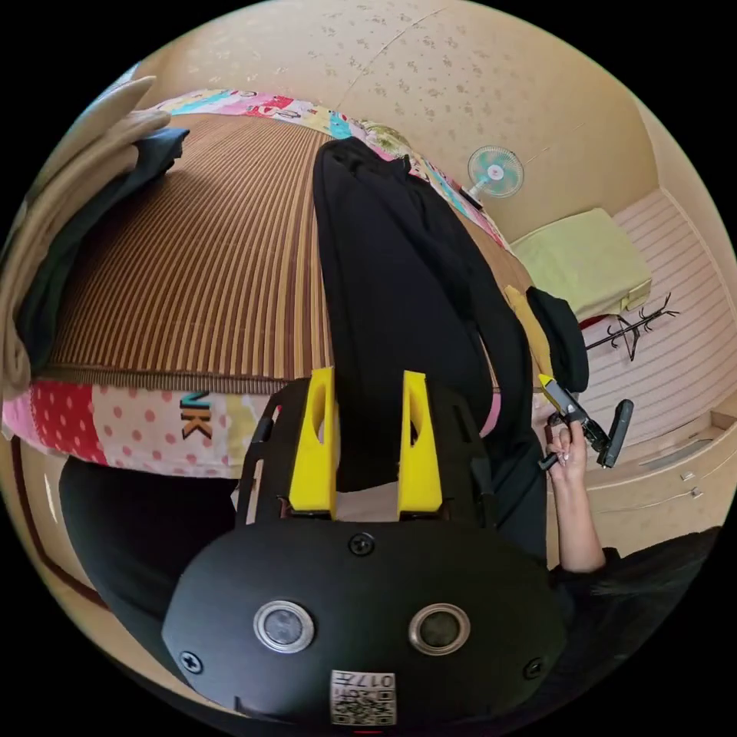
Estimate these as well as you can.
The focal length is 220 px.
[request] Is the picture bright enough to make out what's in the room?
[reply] Yes, the room is lit well enough to see its contents clearly.
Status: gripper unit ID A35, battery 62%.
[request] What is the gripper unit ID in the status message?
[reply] The gripper unit ID is A35.
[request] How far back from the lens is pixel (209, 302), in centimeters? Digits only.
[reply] 13.9
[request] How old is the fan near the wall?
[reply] I can't tell the fan's age from a photo.
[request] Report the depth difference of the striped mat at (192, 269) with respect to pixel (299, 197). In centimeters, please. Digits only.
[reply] -10.2
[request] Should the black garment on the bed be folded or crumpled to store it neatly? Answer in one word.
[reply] Folded
